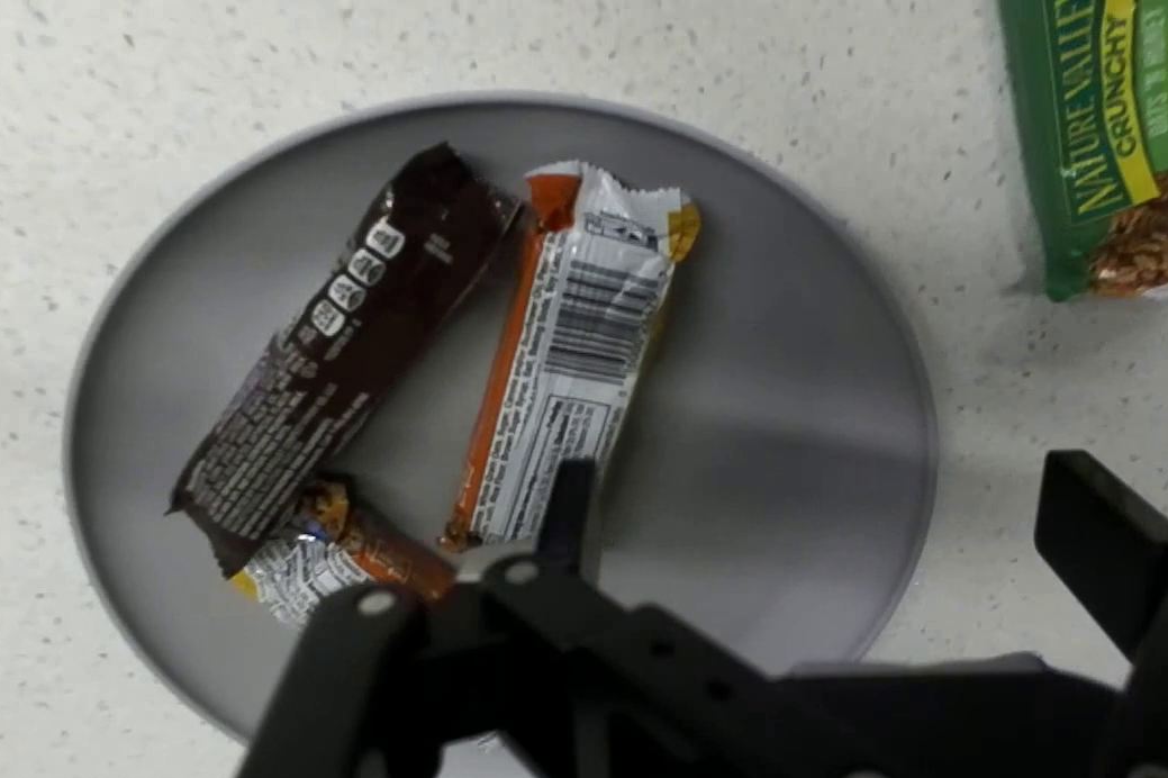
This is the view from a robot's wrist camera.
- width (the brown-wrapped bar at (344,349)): 3cm.
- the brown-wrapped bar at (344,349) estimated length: 13cm.
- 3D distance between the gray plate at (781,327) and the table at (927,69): 8cm.
